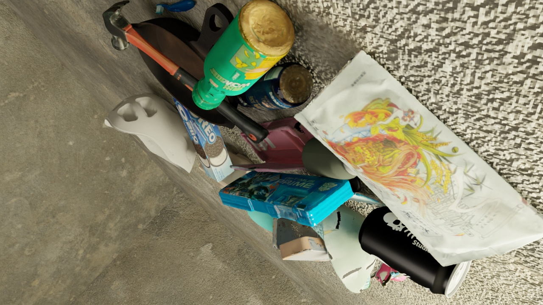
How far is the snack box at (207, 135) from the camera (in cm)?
89.0
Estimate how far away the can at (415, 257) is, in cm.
58.2
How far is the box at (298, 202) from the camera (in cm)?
65.0
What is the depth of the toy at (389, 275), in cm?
83.1
